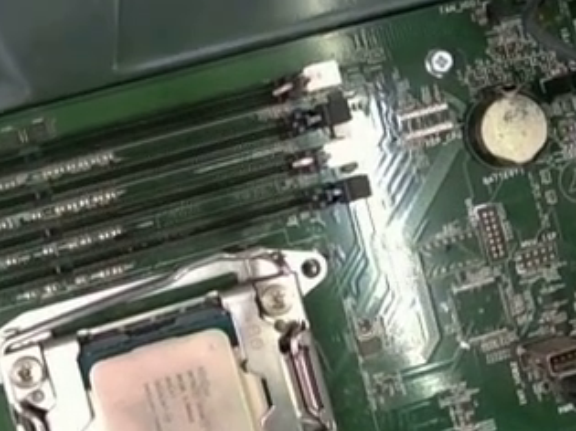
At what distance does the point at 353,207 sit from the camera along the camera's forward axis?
0.690 ft

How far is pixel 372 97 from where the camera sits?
211mm

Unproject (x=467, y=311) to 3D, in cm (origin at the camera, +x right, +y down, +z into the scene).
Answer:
(5.0, 2.7, 21.9)

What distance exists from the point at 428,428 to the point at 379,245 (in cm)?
5.4

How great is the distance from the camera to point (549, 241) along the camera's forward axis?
22.5cm

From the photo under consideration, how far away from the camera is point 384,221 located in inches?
8.36

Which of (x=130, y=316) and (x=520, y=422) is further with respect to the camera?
(x=520, y=422)

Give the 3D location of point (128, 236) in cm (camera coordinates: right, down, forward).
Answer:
(-4.3, 0.6, 19.2)

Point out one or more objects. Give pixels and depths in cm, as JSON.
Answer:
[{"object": "round coin battery", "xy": [507, 126], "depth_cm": 21.5}]

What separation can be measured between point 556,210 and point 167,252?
0.377ft

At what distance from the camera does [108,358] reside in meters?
0.187

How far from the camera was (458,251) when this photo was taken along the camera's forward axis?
21.8 centimetres

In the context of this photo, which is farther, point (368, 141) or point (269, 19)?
point (368, 141)

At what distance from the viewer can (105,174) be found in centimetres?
19.1

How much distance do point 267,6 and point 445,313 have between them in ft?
0.342

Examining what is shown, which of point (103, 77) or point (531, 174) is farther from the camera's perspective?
point (531, 174)

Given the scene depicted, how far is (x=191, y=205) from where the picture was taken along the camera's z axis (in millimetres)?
197
